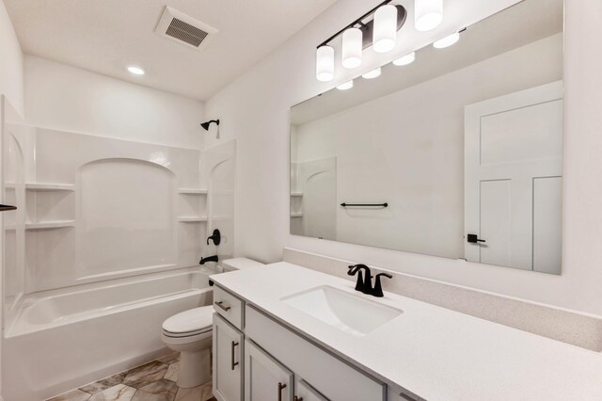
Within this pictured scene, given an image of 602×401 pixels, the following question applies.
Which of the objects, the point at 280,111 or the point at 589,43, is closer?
the point at 589,43

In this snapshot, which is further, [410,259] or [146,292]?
[146,292]

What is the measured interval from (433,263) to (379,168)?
0.54 meters

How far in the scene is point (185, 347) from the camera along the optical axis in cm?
183

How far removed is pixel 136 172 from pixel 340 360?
2.94m

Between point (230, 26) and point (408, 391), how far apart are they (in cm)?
226

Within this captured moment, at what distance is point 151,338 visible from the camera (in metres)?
2.23

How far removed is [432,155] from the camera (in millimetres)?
1163

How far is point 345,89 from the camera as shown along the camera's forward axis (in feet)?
5.05

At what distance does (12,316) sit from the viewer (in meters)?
1.86

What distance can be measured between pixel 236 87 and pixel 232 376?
2489mm

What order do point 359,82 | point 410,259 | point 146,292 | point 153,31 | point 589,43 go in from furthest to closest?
point 146,292 → point 153,31 → point 359,82 → point 410,259 → point 589,43

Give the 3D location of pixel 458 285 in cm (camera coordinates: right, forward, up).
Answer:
(66, 106, -35)

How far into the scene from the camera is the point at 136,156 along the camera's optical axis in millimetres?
2783

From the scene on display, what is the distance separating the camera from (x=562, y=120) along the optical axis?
85 centimetres

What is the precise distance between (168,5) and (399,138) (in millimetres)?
1688

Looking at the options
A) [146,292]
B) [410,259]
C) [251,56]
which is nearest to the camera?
[410,259]

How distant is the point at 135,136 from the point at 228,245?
1.57 metres

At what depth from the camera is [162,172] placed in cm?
301

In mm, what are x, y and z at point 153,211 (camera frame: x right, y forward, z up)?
(-1699, 2934, -125)

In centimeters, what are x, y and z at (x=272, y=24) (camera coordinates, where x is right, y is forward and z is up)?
(-21, 183, 126)

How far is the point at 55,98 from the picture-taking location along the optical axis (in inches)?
93.1
